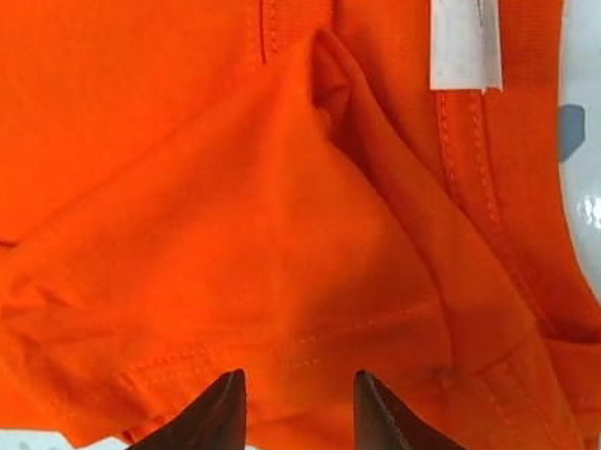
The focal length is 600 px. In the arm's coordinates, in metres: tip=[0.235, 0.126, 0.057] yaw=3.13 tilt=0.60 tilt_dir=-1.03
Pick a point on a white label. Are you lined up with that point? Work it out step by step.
White label: pixel (464, 56)
Spot straight below the gripper: (333, 341)
Error right in the image ≈ 0.030 m
Error up in the image ≈ 0.077 m
Image right, in the arm's axes = (cos(yaw), sin(yaw)) = (cos(3.13), sin(3.13)) = (-1.000, 0.012)
Image up, in the arm's axes = (-sin(yaw), cos(yaw)) = (-0.012, -1.000)
Move = error right × image right + error up × image up = 0.030 × (-1.000, 0.012) + 0.077 × (-0.012, -1.000) = (-0.031, -0.077) m
New position = tip + move = (0.235, 0.126) + (-0.031, -0.077) = (0.204, 0.049) m
Distance to move = √((-0.031)² + (-0.077)²) = 0.083 m
Lined up (within 0.02 m)? 0.083 ≥ 0.02, so no
